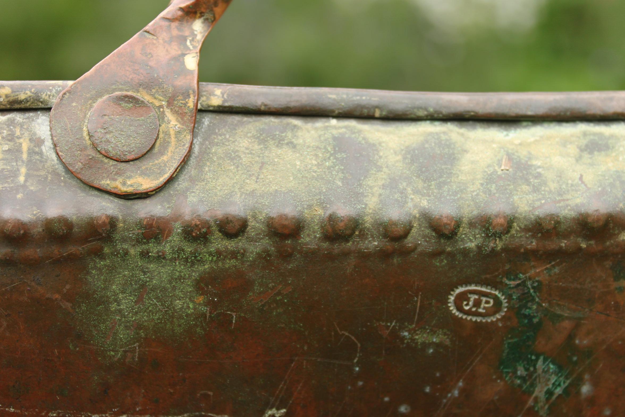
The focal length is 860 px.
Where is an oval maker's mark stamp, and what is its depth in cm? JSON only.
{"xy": [477, 302], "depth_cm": 18.3}
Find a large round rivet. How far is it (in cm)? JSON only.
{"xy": [123, 126], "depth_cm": 17.6}
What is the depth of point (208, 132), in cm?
18.2
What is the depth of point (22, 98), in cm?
17.9
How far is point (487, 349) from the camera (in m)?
0.19
